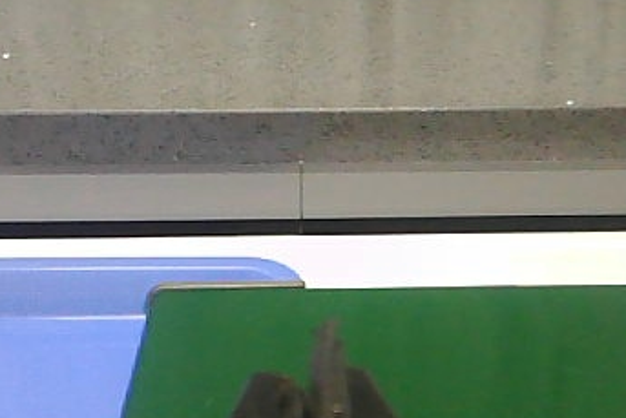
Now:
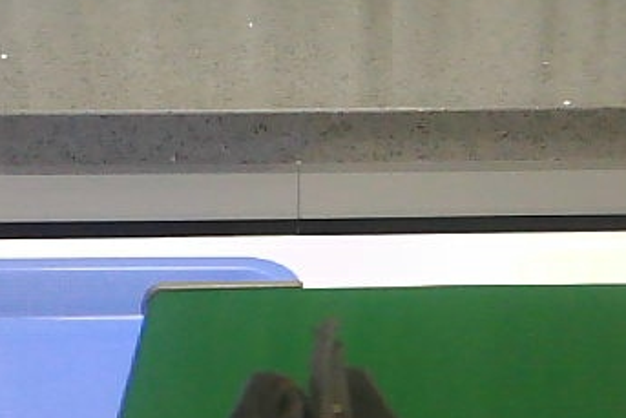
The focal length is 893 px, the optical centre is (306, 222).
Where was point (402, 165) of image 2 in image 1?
[404, 165]
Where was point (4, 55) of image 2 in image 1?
[6, 55]
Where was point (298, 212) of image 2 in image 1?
[300, 212]
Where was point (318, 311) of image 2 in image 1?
[319, 311]
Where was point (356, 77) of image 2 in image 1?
[359, 77]
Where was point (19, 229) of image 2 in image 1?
[21, 228]
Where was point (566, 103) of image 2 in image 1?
[569, 103]
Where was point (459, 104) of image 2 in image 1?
[461, 104]
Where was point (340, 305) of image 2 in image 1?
[343, 306]
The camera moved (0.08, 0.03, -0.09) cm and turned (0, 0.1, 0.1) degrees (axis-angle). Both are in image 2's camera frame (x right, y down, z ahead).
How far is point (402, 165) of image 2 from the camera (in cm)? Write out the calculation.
Same point in image 1: (404, 165)
Lens distortion: small
With the camera's turn undone = (404, 165) rotated by (0, -0.1, -0.1) degrees = (402, 165)
Shift in x = 402 - 402 = 0 px, too small to triangulate
Estimated depth ≈ 60.3 cm
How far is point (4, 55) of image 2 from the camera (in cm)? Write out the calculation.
Same point in image 1: (6, 55)
Lens distortion: small
With the camera's turn undone = (6, 55) rotated by (0, -0.1, -0.1) degrees = (4, 55)
Shift in x = 4 - 4 = 0 px, too small to triangulate
Estimated depth ≈ 67.7 cm
